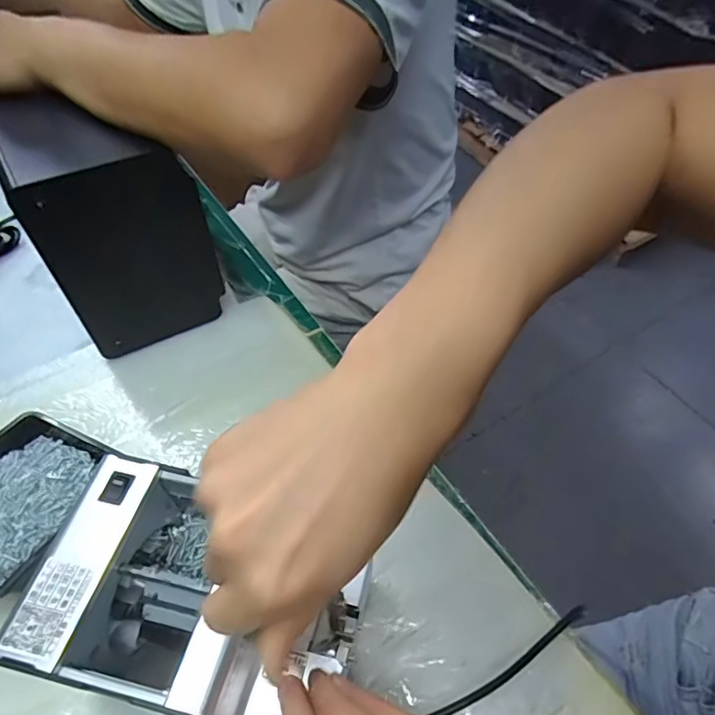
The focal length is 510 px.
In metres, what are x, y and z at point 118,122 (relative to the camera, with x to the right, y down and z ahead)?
(-0.194, -0.187, 0.460)

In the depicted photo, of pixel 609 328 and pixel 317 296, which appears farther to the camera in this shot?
pixel 609 328

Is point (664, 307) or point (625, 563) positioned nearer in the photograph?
point (625, 563)

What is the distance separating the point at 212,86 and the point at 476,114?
189.6 centimetres

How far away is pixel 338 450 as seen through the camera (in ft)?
0.629

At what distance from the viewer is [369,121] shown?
2.075ft

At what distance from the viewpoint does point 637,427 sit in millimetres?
1380

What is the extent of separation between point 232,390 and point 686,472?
1.267 m

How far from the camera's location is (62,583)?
0.272m

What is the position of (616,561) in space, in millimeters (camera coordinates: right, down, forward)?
(661, 521, 1214)

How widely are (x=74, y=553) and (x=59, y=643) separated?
0.047 metres

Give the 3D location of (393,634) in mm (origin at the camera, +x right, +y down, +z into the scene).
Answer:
(28, 219, 378)

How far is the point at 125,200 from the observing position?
0.468 m

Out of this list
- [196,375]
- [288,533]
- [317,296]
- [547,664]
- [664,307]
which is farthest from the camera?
[664,307]

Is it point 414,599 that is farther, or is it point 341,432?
point 414,599

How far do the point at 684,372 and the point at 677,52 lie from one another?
33.87 inches

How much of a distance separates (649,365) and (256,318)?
137.9 cm

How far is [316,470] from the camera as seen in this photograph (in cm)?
18.8

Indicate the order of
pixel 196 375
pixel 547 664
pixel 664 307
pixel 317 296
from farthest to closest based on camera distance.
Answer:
pixel 664 307 → pixel 317 296 → pixel 196 375 → pixel 547 664

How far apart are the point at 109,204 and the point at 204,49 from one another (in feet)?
0.472

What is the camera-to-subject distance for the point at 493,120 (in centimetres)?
205.7

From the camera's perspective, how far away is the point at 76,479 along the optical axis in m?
0.426

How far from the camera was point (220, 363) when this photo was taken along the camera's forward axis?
55.8cm
